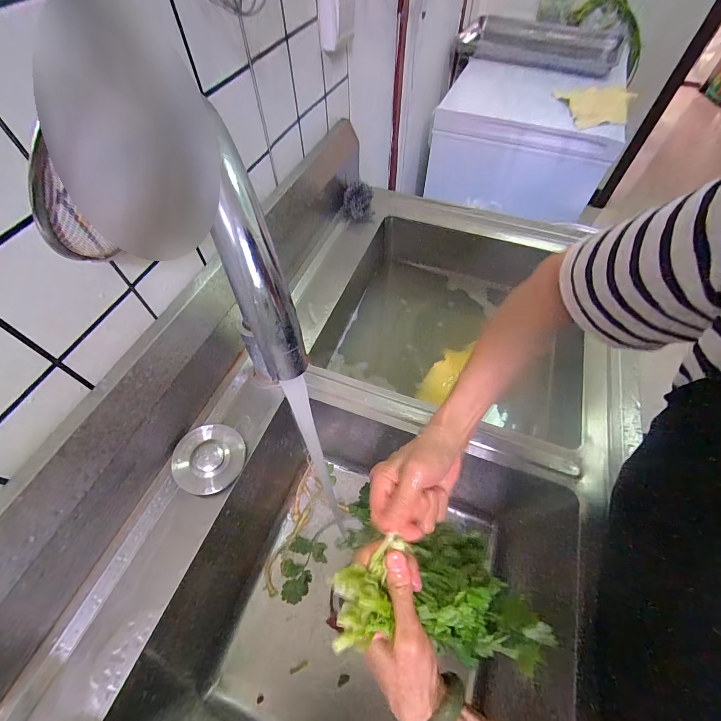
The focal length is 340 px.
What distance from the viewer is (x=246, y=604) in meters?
0.563

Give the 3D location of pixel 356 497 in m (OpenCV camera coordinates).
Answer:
(-0.007, 0.263, 0.654)

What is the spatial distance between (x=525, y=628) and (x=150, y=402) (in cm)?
42.0

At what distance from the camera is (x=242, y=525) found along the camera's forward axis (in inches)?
24.24

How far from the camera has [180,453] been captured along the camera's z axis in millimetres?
417

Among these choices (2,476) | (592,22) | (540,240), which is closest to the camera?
(2,476)

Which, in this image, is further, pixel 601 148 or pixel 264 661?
pixel 601 148

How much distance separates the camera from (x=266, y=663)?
52.2 cm

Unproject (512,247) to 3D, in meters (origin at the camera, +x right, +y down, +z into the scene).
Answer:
(0.314, -0.234, 0.702)

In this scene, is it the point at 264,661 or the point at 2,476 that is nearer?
the point at 2,476

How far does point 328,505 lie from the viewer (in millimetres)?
650

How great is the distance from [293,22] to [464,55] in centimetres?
143.2

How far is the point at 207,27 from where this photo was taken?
355 mm

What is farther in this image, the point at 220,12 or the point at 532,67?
the point at 532,67

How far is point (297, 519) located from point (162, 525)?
0.894 ft

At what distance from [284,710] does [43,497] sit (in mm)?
464

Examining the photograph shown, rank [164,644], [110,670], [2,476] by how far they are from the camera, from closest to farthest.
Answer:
[2,476] → [110,670] → [164,644]

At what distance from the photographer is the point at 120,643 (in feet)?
1.105

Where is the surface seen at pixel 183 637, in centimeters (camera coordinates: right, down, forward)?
(-26.9, 42.1, 51.9)

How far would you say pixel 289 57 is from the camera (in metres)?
0.480

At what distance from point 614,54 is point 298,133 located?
85.27 inches

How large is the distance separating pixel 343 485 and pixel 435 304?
1.399 feet

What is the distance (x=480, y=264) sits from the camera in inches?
29.91
